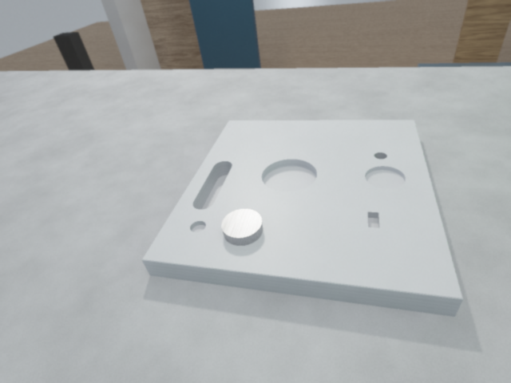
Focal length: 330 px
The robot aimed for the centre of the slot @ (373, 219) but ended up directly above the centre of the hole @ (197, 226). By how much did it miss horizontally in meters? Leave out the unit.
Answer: 0.130
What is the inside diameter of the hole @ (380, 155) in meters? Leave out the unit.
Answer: 0.011
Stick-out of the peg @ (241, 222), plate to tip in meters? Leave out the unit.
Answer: 0.009
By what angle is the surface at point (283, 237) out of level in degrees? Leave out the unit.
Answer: 0
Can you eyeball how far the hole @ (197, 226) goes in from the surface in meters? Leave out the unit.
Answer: 0.004
